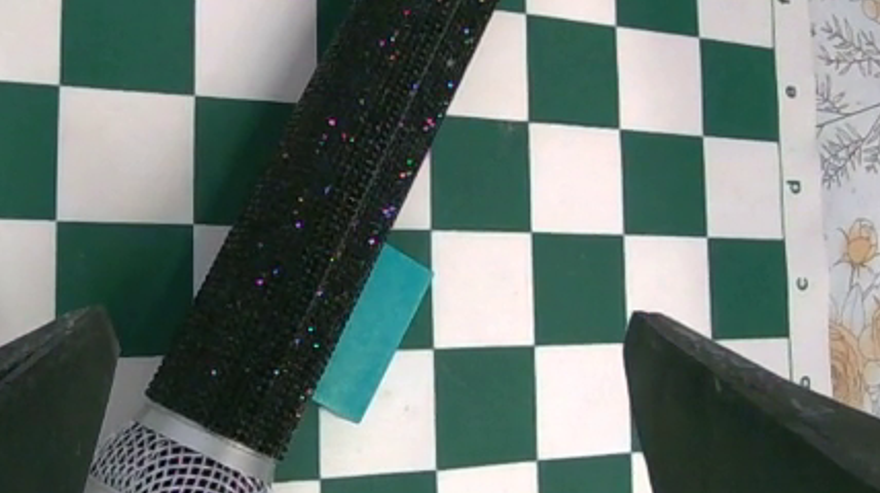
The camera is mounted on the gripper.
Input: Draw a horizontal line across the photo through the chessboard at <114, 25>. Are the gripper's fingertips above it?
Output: no
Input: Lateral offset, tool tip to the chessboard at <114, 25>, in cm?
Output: left 7.1 centimetres
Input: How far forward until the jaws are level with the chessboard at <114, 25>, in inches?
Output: 4.7 inches
